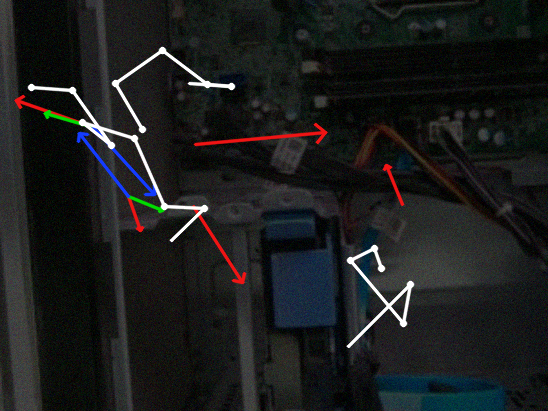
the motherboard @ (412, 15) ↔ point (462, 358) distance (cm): 22.1
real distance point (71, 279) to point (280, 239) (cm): 6.8
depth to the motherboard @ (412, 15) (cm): 29.9
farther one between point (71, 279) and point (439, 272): point (439, 272)
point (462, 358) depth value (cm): 32.7
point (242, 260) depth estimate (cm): 17.9
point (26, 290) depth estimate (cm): 35.5
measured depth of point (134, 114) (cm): 25.0
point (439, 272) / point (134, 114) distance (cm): 20.9
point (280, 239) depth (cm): 17.9
